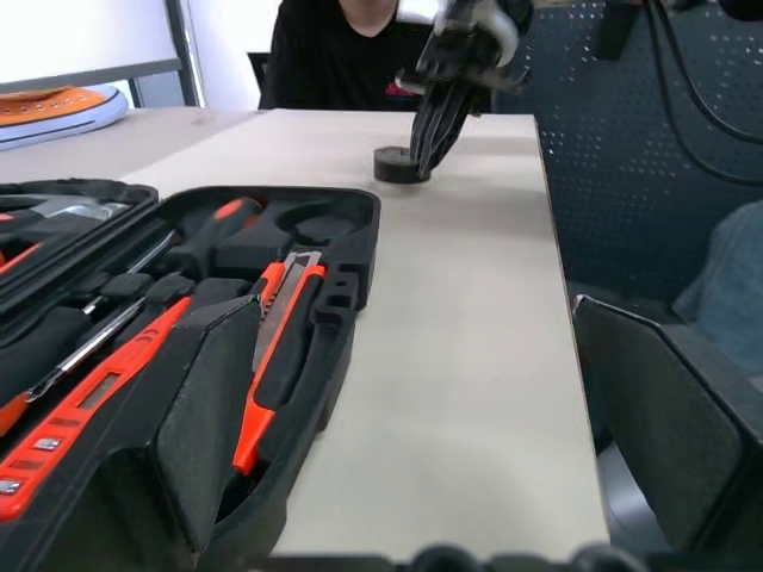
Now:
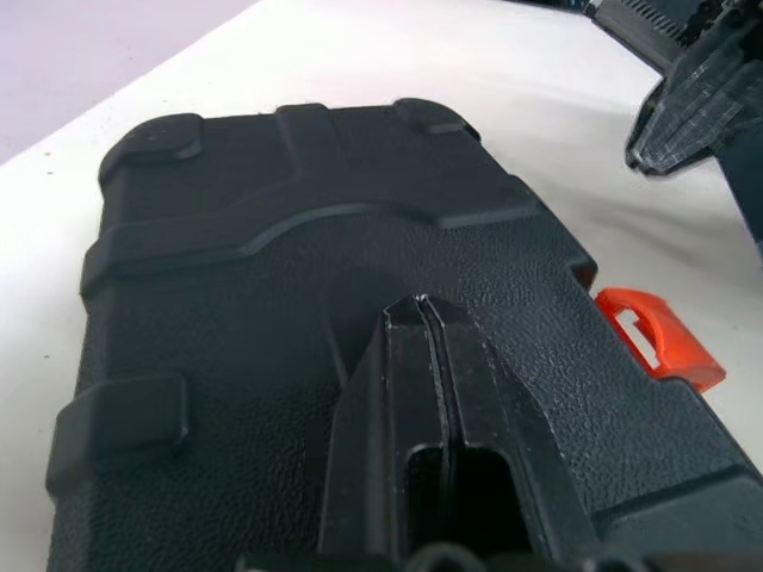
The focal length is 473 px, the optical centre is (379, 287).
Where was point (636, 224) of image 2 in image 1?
[438, 216]
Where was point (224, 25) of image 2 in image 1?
[186, 152]
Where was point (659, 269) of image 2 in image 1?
[443, 234]
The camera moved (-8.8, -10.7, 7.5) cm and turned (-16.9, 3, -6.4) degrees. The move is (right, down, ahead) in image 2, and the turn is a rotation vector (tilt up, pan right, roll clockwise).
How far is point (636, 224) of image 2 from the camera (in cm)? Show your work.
In image 1: (438, 216)
Lens distortion: small
Without the rotation = (438, 216) rotated by (16.9, -3, 6.4) degrees = (434, 70)
Disparity in x = 434 − 636 = -202 px
Pixels from centre = 434 − 379 = 55 px
Depth = (focal length × move right − pixels from centre × move ahead) ÷ disparity = (473 × (-8.8) − 55 × 7.5) ÷ (-202) = (-4162.4 − 412.5) ÷ (-202) = -4574.9 ÷ (-202) = 22.6 cm
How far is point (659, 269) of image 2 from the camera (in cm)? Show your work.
In image 1: (443, 234)
Lens distortion: small
Without the rotation = (443, 234) rotated by (16.9, -3, 6.4) degrees = (436, 91)
Disparity in x = 436 − 659 = -223 px
Pixels from centre = 436 − 379 = 57 px
Depth = (focal length × move right − pixels from centre × move ahead) ÷ disparity = (473 × (-8.8) − 57 × 7.5) ÷ (-223) = (-4162.4 − 427.5) ÷ (-223) = -4589.9 ÷ (-223) = 20.6 cm
